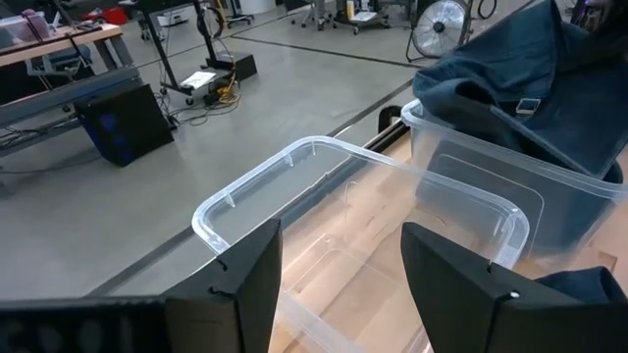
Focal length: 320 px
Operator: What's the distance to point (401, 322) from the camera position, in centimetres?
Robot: 33.8 centimetres.
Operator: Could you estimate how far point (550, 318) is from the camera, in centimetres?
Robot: 4.8 centimetres.
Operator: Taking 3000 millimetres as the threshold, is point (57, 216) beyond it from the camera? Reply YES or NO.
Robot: NO.
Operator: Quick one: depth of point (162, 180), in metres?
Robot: 2.175 metres.
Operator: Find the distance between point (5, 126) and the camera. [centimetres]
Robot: 215.2 centimetres.
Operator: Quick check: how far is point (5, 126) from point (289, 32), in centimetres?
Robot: 364.2 centimetres.
